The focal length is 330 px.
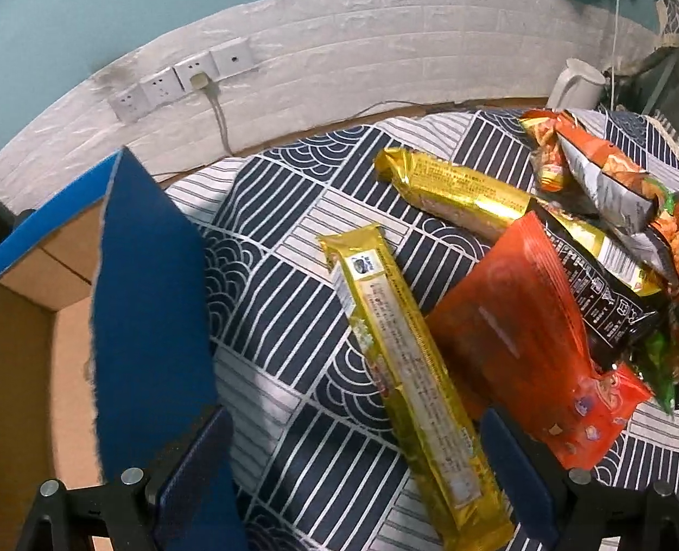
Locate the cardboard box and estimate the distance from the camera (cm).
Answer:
(151, 295), 15.4 cm

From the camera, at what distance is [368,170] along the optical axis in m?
0.26

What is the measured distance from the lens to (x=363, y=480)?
161mm

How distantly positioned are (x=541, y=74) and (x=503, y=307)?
0.97m

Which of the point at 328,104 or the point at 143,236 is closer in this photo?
the point at 143,236

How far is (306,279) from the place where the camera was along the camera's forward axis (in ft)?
0.73

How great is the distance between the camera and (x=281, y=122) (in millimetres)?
771

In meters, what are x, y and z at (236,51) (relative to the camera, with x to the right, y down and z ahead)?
(-0.220, -0.482, 0.566)

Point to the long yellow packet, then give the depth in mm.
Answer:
[412,393], 160 mm

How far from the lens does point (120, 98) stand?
1.810 feet

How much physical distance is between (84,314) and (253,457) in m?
0.22

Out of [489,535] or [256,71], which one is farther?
[256,71]

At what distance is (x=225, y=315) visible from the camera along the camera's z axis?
21.8 centimetres

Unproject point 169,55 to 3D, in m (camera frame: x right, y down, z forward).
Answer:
(-0.356, -0.473, 0.518)

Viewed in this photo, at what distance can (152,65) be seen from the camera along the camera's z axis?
1.714 ft

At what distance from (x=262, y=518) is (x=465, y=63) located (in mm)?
956

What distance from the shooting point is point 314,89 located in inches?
27.82

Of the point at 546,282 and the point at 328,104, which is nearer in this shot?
the point at 546,282

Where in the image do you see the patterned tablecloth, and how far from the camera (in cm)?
[303, 469], 16.3 cm

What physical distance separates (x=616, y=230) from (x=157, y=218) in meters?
0.27
